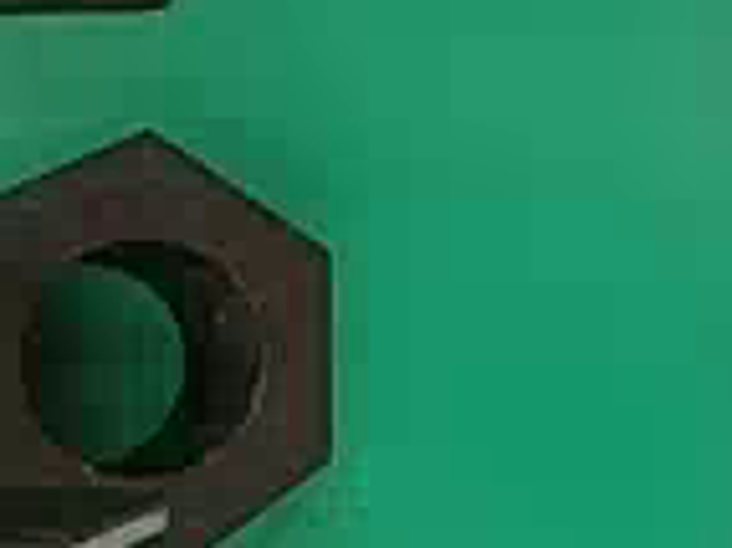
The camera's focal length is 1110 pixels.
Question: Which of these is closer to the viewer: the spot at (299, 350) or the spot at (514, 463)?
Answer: The spot at (299, 350) is nearer.

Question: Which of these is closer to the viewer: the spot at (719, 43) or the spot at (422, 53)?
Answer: The spot at (422, 53) is nearer.

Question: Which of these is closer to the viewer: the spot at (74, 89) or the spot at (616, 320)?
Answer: The spot at (74, 89) is nearer.

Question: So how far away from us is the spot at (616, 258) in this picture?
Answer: 377mm.

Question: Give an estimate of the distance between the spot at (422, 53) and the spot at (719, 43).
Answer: Somewhere around 134mm.

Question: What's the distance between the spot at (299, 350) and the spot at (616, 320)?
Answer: Approximately 148mm.

